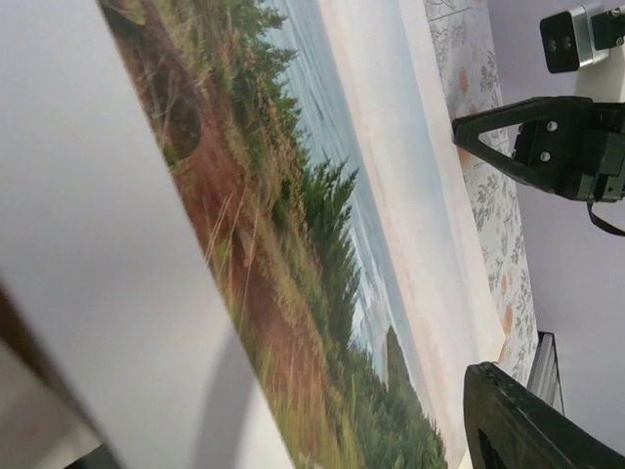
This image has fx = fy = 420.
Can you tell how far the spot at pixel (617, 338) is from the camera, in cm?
53.6 cm

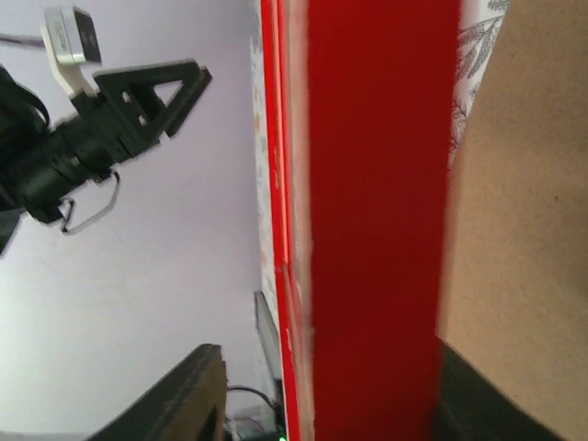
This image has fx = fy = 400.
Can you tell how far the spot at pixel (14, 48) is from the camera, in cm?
51.6 cm

